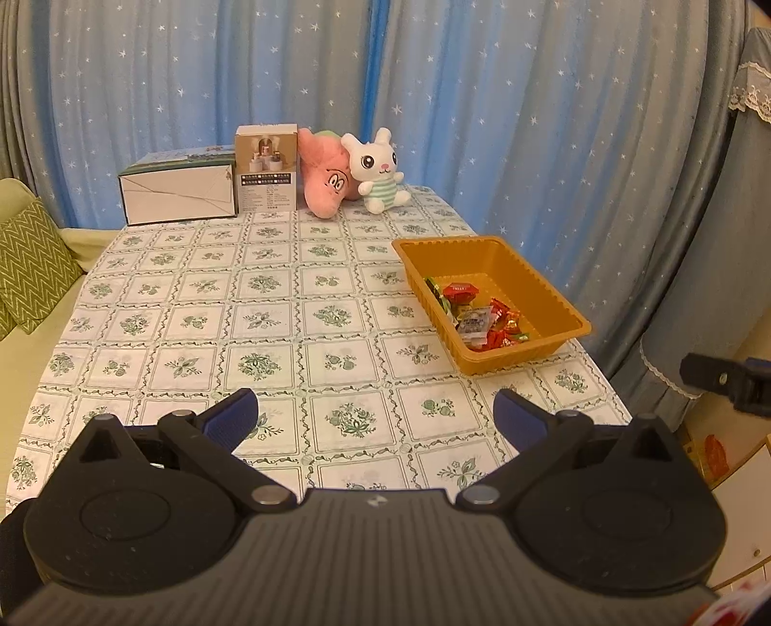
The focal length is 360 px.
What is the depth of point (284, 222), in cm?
73.5
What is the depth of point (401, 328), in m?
0.510
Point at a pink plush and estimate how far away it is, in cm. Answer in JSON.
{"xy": [325, 175], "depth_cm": 76.3}
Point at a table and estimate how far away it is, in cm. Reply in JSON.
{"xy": [192, 288], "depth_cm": 53.3}
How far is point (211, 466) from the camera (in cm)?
6.7
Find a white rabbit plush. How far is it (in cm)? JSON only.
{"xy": [378, 168], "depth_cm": 75.0}
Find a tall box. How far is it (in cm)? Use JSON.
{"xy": [266, 168], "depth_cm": 71.7}
